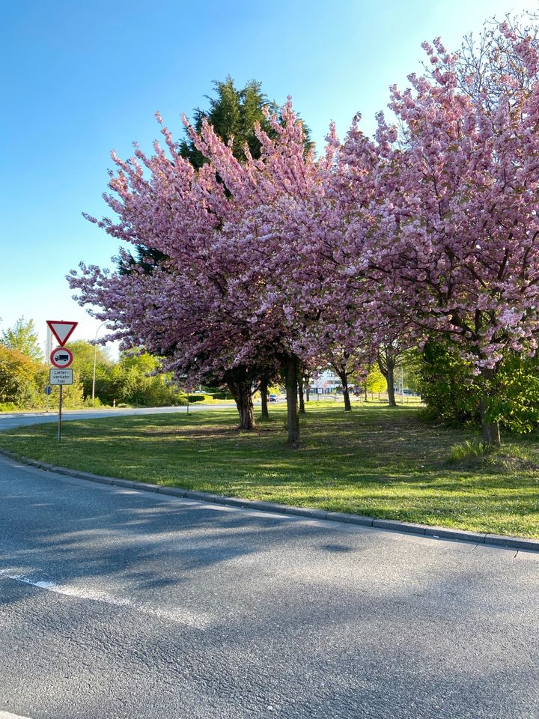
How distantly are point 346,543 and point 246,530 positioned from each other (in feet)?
3.87

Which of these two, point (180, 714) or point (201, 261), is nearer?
point (180, 714)

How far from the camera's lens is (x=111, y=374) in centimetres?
5372

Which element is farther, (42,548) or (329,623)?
(42,548)

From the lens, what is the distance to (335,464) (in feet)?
39.3

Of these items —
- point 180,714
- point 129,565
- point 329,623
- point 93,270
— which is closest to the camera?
point 180,714

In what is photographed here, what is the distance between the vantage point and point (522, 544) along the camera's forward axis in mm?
5695

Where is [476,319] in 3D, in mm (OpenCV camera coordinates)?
(4421, -855, 11469)

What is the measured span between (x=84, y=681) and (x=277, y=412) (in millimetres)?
32019

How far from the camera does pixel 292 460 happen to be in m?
12.8

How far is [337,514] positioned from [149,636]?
12.3ft

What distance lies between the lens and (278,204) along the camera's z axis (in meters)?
11.7

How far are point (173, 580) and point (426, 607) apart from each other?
2.08 m

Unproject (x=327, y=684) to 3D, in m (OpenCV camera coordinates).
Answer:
(0.32, 1.81, 3.00)

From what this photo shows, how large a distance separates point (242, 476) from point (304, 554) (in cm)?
467

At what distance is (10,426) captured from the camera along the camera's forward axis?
23.1m

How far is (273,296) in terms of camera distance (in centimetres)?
1150

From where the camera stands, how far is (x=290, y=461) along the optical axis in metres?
12.5

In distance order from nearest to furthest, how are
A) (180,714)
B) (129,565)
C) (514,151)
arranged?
(180,714) → (129,565) → (514,151)

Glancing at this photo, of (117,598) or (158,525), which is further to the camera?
(158,525)

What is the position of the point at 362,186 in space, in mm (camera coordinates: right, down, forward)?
(1859, -3442, 10711)

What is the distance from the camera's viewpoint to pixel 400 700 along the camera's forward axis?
285cm

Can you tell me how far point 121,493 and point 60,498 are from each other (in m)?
0.90
